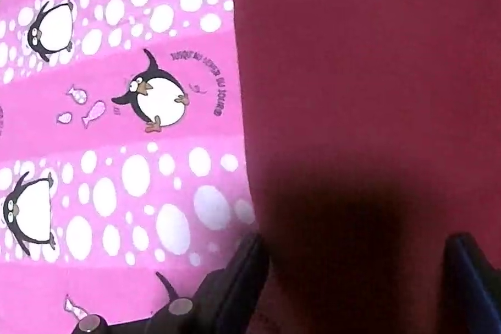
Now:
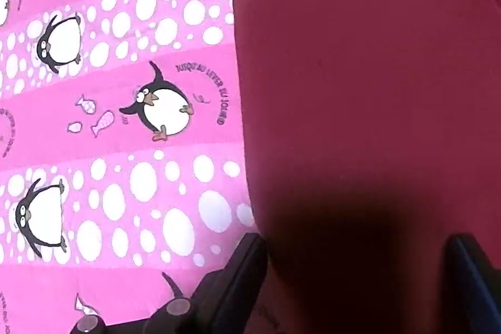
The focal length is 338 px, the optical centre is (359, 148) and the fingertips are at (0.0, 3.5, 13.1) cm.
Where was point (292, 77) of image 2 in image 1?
[298, 67]
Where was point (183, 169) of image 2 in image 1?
[178, 163]
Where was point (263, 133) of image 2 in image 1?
[263, 126]
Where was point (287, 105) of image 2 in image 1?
[294, 97]
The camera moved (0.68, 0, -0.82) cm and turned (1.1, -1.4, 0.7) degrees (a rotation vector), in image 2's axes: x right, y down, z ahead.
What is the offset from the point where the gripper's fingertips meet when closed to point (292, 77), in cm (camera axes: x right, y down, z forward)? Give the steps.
Match in image 1: (298, 67)
Lens distortion: small
With the camera's turn undone = (298, 67) rotated by (-1.1, 1.4, -0.7) degrees = (306, 75)
Parallax in x = 306 - 292 = 14 px
Pixels from centre = 306 - 359 = -53 px
Depth = (focal length * move right - pixels from centre * move ahead) / parallax = (338 * 0.68 - (-53) * (-0.82)) / 14 = (229.84 - 43.46) / 14 = 186.38 / 14 = 13.3 cm
Right of the camera = (x - centre x) * depth / focal length = (292 - 359) * 13.3 / 338 = -2.6 cm
Down from the camera = (y - centre y) * depth / focal length = (77 - 148) * 13.3 / 338 = -2.8 cm
Offset = (right, down, depth) - fingertips = (-2.6, -2.8, 13.3) - (0.0, 3.5, 13.1) = (-2.6, -6.3, 0.2) cm
If I closed now, would that point be between the fingertips? no
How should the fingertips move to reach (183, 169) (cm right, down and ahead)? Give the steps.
Match in image 1: (178, 163)
Lens distortion: too large to triangulate
Estimated depth ~ 16.8 cm
Right of the camera ~ -9.7 cm
Down from the camera ~ 1.1 cm
Offset = (right, down, depth) - fingertips = (-9.7, 1.1, 16.8) - (0.0, 3.5, 13.1) = (-9.7, -2.4, 3.7) cm
If I closed now, would that point be between the fingertips? no
